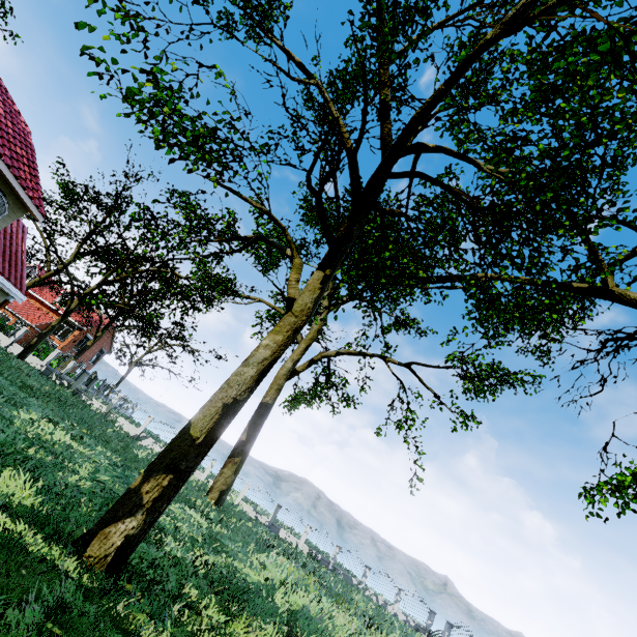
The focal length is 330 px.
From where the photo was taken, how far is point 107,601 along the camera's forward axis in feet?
14.5

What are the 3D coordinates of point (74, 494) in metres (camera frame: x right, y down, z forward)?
(-5.47, 3.93, 7.27)

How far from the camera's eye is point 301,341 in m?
24.5

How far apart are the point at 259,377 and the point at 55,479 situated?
534 cm

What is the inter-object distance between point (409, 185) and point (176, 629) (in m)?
14.3

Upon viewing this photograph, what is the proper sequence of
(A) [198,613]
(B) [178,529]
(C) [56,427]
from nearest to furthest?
(A) [198,613], (B) [178,529], (C) [56,427]

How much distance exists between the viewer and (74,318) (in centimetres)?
4100

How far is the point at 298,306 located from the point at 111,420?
24.9 meters

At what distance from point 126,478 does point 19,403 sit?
489cm

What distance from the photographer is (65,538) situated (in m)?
5.12

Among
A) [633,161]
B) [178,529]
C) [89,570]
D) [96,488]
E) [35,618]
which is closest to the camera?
[35,618]

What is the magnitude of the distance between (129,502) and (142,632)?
180cm

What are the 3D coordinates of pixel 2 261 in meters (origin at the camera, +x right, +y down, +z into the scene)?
(-15.96, -2.86, 16.56)

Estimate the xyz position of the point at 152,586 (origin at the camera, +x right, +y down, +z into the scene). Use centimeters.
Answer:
(-279, 451, 547)

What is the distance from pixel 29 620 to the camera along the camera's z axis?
320cm

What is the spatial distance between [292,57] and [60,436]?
16335mm

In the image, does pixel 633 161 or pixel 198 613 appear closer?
pixel 198 613

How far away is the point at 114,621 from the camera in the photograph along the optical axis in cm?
408

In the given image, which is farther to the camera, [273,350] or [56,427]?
[56,427]

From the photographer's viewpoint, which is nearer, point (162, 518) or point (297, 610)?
point (297, 610)

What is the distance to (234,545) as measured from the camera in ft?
42.8

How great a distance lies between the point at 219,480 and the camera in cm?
1946

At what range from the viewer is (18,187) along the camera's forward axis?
1319 centimetres
